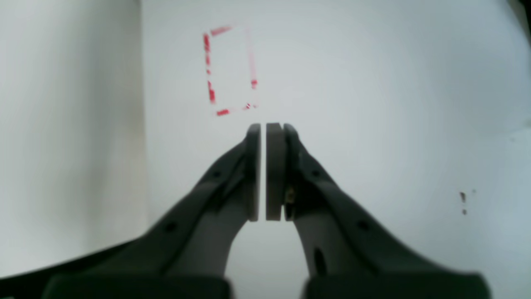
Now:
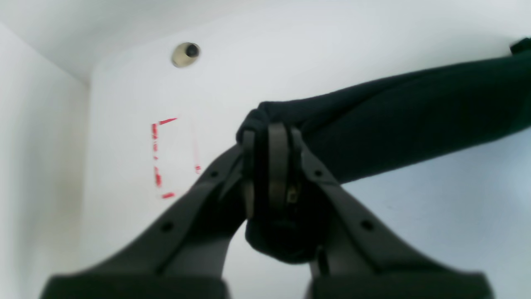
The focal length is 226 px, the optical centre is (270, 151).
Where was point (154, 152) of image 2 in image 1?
[207, 65]
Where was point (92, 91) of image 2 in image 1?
[142, 0]
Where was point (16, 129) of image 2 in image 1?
[82, 47]
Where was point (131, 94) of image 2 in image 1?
[180, 0]
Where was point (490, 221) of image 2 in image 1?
out of view
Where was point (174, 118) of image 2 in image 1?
[227, 28]
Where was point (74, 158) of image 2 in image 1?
[135, 79]
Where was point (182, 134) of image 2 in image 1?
[236, 44]
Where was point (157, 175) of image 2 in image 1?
[210, 90]
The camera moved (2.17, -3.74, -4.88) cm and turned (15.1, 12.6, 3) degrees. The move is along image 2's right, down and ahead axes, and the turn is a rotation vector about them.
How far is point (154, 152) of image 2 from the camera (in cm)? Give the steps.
Same point in image 1: (207, 65)
Lens distortion: small
Corrected for the turn = (207, 65) rotated by (-15.1, -12.6, -3) degrees = (152, 129)
Shift in y = 129 - 152 = -23 px
Pixels from centre = 129 - 151 = -22 px
Depth = (focal length · move down - pixels from centre · move ahead) / shift = (226 · (-3.74) - (-22) · (-4.88)) / (-23) = (-845.24 - 107.36) / (-23) = -952.6 / (-23) = 41.4 cm
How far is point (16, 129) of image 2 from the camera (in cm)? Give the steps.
Same point in image 1: (82, 47)
Lens distortion: too large to triangulate
Estimated depth ≈ 49.3 cm
